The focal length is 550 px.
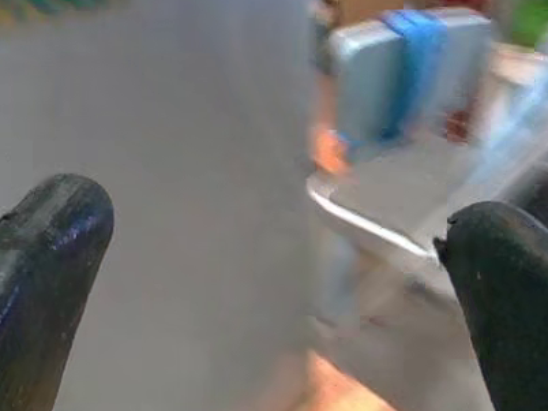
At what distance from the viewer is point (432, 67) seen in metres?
0.97

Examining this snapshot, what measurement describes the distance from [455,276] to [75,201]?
69mm

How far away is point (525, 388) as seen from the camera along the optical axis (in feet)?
0.27

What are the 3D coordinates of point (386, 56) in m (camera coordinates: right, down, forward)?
(0.185, -0.248, 0.923)

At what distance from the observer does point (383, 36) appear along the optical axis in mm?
922

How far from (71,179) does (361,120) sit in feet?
2.94

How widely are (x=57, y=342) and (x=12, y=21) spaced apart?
0.25 m

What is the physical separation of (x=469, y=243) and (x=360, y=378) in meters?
1.06

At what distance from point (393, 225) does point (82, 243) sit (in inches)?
31.77

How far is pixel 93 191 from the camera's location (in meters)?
0.10

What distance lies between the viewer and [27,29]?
0.28m

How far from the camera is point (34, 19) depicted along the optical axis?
0.28 meters

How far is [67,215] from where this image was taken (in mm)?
84

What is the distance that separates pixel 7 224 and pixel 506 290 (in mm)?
77

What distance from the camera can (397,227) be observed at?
86.3 cm

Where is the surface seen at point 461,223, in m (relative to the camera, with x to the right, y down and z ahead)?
(0.034, 0.003, 0.102)

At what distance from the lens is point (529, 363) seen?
80 mm

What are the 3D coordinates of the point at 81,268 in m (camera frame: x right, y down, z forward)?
(-0.032, 0.010, 0.087)
